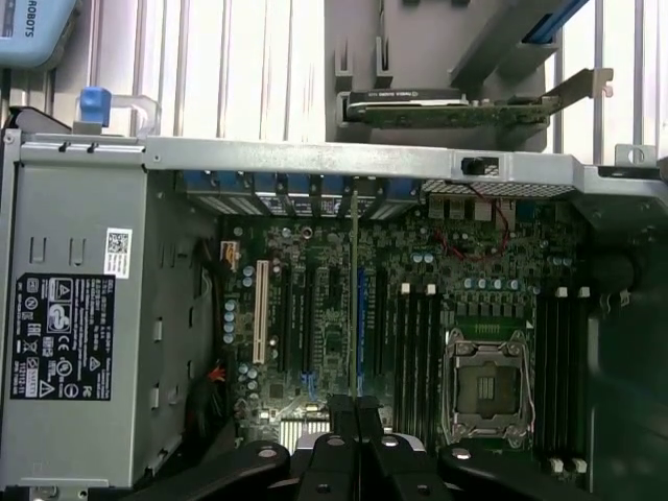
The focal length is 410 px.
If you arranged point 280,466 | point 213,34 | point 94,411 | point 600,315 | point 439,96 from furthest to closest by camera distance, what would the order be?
point 213,34 > point 600,315 > point 439,96 > point 94,411 > point 280,466

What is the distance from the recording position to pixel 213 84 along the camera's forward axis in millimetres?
379

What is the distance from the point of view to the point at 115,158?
0.681 feet

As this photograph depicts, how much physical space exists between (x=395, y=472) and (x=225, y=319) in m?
0.276

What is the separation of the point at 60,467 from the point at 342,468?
0.190m

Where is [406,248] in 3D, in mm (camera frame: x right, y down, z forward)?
(64, -6, 361)

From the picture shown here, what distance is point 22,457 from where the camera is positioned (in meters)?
0.205

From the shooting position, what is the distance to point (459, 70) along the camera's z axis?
0.357 metres

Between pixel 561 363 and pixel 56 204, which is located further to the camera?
pixel 561 363

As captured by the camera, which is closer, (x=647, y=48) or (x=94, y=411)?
(x=94, y=411)

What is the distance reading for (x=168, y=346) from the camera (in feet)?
0.832

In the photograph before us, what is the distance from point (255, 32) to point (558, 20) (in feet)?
0.850

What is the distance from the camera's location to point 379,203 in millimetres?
264

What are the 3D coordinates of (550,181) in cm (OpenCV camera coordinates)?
(11.4, -3.9, 21.4)

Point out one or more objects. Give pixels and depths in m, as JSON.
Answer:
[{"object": "white sticker", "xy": [118, 253], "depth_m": 0.210}, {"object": "black label", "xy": [61, 336], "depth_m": 0.207}, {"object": "power supply", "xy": [158, 344], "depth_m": 0.237}]

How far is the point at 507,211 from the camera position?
335 millimetres

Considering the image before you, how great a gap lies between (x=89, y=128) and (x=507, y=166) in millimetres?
220

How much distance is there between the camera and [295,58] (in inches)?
15.07
